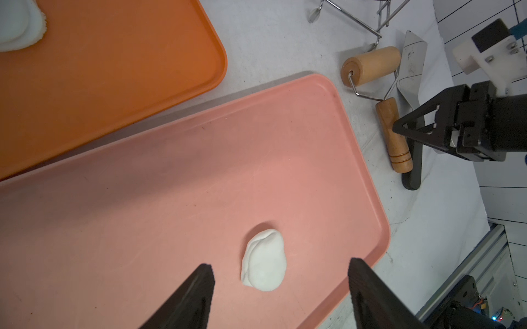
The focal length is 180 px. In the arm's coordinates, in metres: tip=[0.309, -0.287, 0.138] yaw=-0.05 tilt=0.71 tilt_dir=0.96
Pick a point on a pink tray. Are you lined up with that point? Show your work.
Pink tray: pixel (114, 220)
Spot straight below the gripper: (222, 224)
Gap right in the image ≈ -0.098 m
Gap up in the image ≈ 0.011 m
Image right, in the arm's axes = (cos(yaw), sin(yaw)) = (cos(-0.05), sin(-0.05)) = (0.999, -0.050)
Image up, in the arm's axes = (-sin(yaw), cos(yaw)) = (0.050, 0.999)
Move = gap right * image right + gap up * image up = -0.098 * (0.999, -0.050) + 0.011 * (0.050, 0.999) = (-0.097, 0.016) m
Target = tip + move = (0.309, -0.287) + (-0.097, 0.016) = (0.212, -0.271) m
Length of the move = sqrt((-0.097)^2 + 0.016^2) = 0.098 m
Lined up (within 0.02 m)? 0.098 >= 0.02, so no
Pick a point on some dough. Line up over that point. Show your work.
Dough: pixel (264, 263)
Spot straight below the gripper: (222, 224)
Gap right in the image ≈ 0.044 m
Gap up in the image ≈ -0.040 m
Image right, in the arm's axes = (cos(yaw), sin(yaw)) = (cos(-0.05), sin(-0.05)) = (0.999, -0.050)
Image up, in the arm's axes = (-sin(yaw), cos(yaw)) = (0.050, 0.999)
Move = gap right * image right + gap up * image up = 0.044 * (0.999, -0.050) + (-0.040) * (0.050, 0.999) = (0.042, -0.042) m
Target = tip + move = (0.309, -0.287) + (0.042, -0.042) = (0.351, -0.329) m
Length of the move = sqrt(0.042^2 + (-0.042)^2) = 0.059 m
Lined up before moving (within 0.02 m)? 0.059 >= 0.02, so no
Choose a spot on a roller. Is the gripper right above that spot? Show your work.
Roller: pixel (374, 64)
Spot straight below the gripper: (222, 224)
Gap right in the image ≈ 0.201 m
Gap up in the image ≈ 0.202 m
Image right, in the arm's axes = (cos(yaw), sin(yaw)) = (cos(-0.05), sin(-0.05)) = (0.999, -0.050)
Image up, in the arm's axes = (-sin(yaw), cos(yaw)) = (0.050, 0.999)
Move = gap right * image right + gap up * image up = 0.201 * (0.999, -0.050) + 0.202 * (0.050, 0.999) = (0.211, 0.192) m
Target = tip + move = (0.309, -0.287) + (0.211, 0.192) = (0.520, -0.095) m
Length of the move = sqrt(0.211^2 + 0.192^2) = 0.285 m
Lined up (within 0.02 m)? 0.285 >= 0.02, so no
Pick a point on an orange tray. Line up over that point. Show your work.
Orange tray: pixel (123, 58)
Spot straight below the gripper: (222, 224)
Gap right in the image ≈ -0.100 m
Gap up in the image ≈ 0.155 m
Image right, in the arm's axes = (cos(yaw), sin(yaw)) = (cos(-0.05), sin(-0.05)) = (0.999, -0.050)
Image up, in the arm's axes = (-sin(yaw), cos(yaw)) = (0.050, 0.999)
Move = gap right * image right + gap up * image up = -0.100 * (0.999, -0.050) + 0.155 * (0.050, 0.999) = (-0.092, 0.160) m
Target = tip + move = (0.309, -0.287) + (-0.092, 0.160) = (0.217, -0.127) m
Length of the move = sqrt((-0.092)^2 + 0.160^2) = 0.185 m
Lined up before moving (within 0.02 m)? 0.185 >= 0.02, so no
